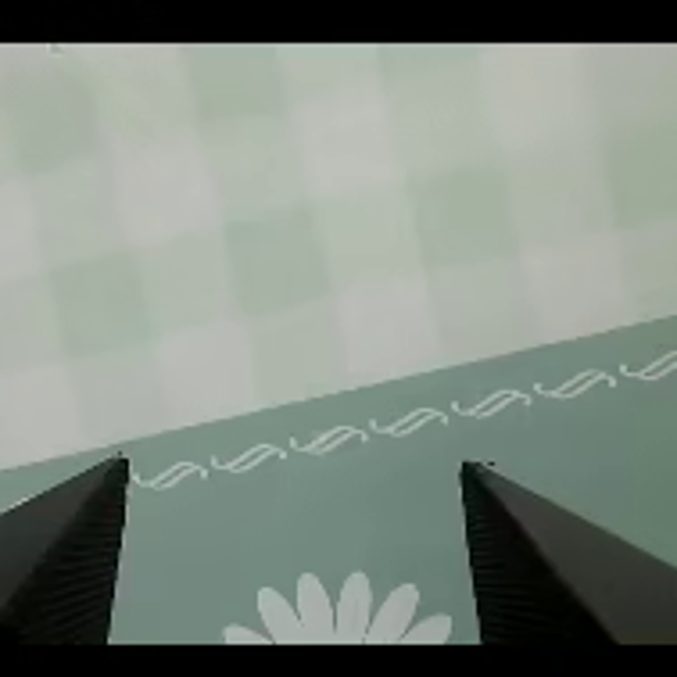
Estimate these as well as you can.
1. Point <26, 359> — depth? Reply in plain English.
The depth of point <26, 359> is 36.5 centimeters.
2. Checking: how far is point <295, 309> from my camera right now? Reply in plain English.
The photo places point <295, 309> at a depth of 35.9 centimeters.
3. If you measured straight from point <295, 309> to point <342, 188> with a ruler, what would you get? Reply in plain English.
Point <342, 188> lies at a distance from point <295, 309> of about 5.4 centimeters.
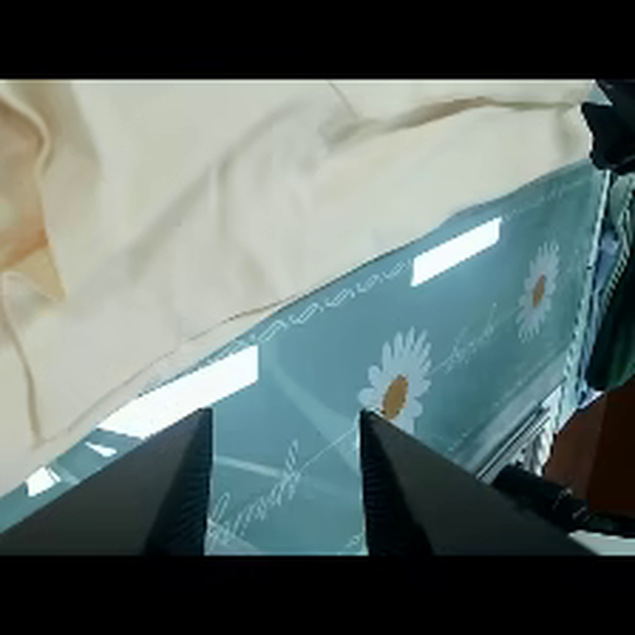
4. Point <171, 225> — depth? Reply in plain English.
The depth of point <171, 225> is 31.2 centimeters.
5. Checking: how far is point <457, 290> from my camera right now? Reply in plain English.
The photo places point <457, 290> at a depth of 57.8 centimeters.
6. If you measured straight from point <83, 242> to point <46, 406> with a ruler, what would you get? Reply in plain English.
Point <46, 406> lies at a distance from point <83, 242> of about 7.1 centimeters.
